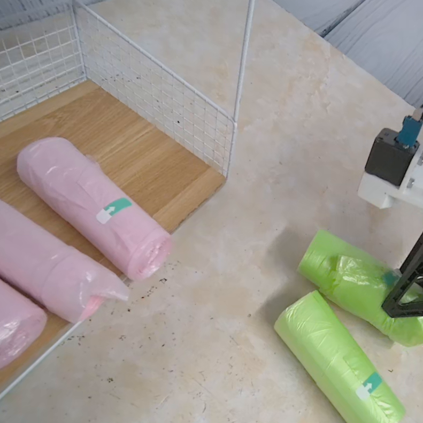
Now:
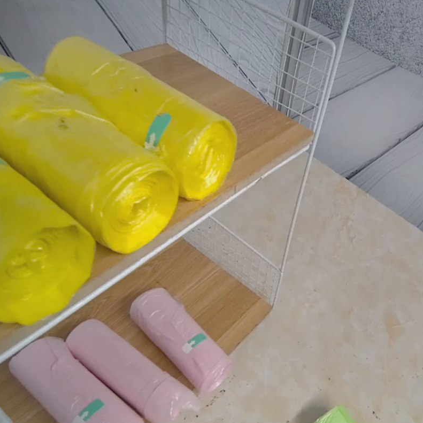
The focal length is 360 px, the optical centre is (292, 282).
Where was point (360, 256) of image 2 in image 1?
[336, 126]
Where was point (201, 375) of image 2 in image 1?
[126, 252]
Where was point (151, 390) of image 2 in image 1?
[49, 270]
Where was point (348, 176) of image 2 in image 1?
[321, 33]
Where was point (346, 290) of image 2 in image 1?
[319, 165]
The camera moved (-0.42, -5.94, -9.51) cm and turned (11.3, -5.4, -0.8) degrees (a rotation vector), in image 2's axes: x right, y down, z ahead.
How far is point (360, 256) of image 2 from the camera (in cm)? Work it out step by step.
Match in image 1: (336, 126)
Lens distortion: small, but non-square pixels can throw off triangulation
Depth ≈ 62.4 cm
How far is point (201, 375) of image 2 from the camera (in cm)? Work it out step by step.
Match in image 1: (126, 252)
Lens distortion: small, but non-square pixels can throw off triangulation
Depth ≈ 38.0 cm
